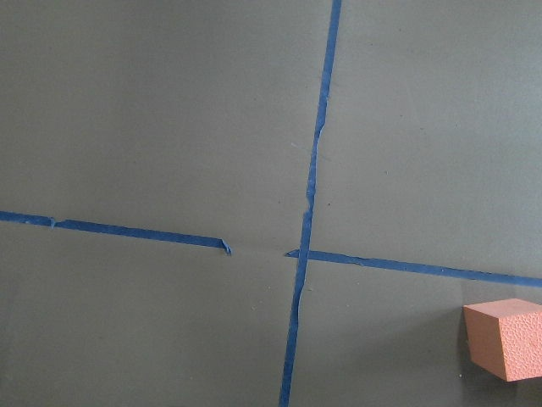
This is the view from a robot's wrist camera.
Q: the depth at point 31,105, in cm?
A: 41.9 centimetres
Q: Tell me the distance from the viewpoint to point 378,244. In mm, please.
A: 427 millimetres
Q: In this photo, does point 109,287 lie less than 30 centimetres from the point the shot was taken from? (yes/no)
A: no
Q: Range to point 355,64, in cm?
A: 43.9 centimetres
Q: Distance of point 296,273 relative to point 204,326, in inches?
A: 4.4 inches
